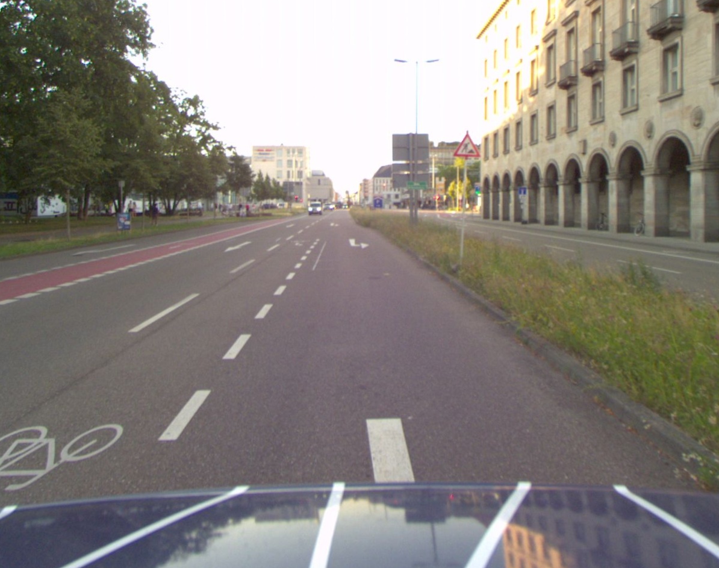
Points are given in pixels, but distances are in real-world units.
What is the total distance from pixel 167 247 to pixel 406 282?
551 inches

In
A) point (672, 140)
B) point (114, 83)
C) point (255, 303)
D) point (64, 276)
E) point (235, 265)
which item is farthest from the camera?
point (114, 83)

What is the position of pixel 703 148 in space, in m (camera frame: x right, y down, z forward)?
(14.02, -5.63, 22.52)

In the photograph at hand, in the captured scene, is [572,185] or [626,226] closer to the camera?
[626,226]

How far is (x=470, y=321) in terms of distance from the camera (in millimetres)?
7682

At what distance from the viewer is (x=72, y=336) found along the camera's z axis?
7376 millimetres

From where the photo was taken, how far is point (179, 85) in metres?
59.1

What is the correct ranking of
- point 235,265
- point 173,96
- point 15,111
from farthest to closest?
point 173,96, point 15,111, point 235,265

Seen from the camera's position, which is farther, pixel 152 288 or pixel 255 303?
pixel 152 288

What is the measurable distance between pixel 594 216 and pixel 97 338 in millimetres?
32030

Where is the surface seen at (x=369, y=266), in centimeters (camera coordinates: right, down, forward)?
(20, -51, 1438)

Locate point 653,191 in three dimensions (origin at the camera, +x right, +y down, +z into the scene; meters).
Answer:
(13.98, -4.55, 26.45)

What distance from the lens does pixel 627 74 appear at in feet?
92.1

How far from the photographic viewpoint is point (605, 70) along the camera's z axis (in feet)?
98.7

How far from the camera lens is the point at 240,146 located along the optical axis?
6314 centimetres

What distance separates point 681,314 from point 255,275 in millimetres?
9069

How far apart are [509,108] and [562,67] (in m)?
13.1

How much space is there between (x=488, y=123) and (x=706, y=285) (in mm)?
47167

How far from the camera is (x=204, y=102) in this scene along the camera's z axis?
2298 inches

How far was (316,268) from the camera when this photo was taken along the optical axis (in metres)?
14.0

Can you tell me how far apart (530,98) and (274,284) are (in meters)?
37.8

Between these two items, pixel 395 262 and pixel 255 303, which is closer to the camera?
pixel 255 303

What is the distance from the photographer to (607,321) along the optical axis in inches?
257
